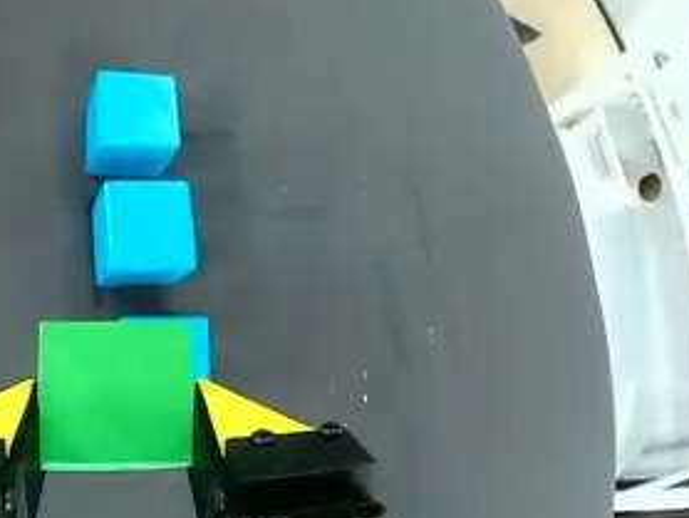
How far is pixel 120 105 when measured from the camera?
6.44 inches

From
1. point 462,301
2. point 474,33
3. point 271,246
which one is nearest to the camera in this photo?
point 271,246

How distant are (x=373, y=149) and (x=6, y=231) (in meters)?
0.178

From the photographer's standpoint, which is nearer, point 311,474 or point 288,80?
point 311,474

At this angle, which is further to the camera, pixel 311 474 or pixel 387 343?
pixel 387 343

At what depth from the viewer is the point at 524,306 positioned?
1.004 feet

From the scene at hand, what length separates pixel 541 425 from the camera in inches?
11.68

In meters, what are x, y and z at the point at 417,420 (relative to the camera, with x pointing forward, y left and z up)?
(0.242, -0.039, -0.075)

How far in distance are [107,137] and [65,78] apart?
53mm

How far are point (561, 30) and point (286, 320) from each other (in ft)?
8.677

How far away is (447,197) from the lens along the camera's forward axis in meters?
0.288

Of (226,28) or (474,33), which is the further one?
(474,33)

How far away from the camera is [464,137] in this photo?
31.2 centimetres

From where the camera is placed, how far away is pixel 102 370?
8.9cm

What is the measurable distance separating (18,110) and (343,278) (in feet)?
0.510

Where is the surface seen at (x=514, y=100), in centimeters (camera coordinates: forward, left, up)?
(36.1, -13.2, 10.6)

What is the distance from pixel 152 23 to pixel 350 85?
10.8 centimetres

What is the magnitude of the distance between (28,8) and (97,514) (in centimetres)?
21.4

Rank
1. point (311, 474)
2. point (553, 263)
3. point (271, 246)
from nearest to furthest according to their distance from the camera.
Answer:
point (311, 474)
point (271, 246)
point (553, 263)

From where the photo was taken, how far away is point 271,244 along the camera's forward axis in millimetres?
218

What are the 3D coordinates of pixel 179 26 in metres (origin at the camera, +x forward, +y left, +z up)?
(0.220, 0.072, 0.110)

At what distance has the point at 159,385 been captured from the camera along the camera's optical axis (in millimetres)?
92

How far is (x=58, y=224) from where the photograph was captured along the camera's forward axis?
0.169 meters
